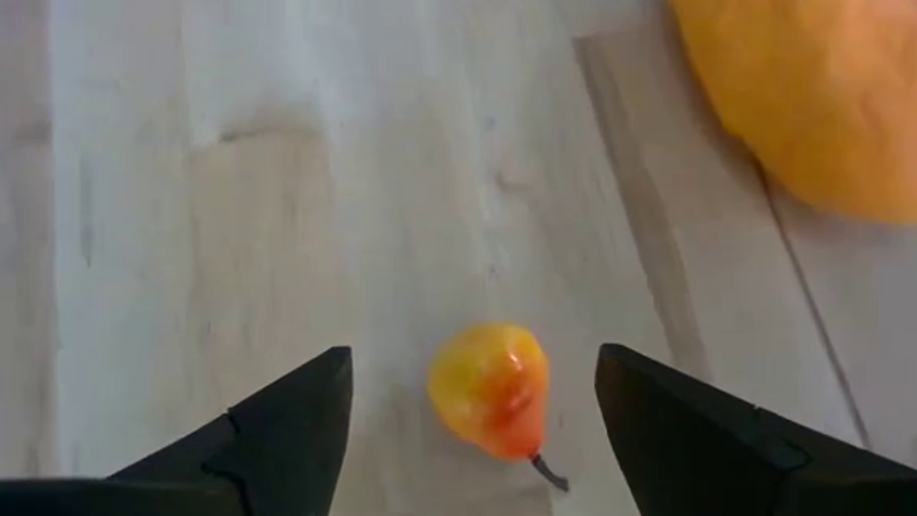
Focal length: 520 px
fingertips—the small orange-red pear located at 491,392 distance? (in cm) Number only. 1.4
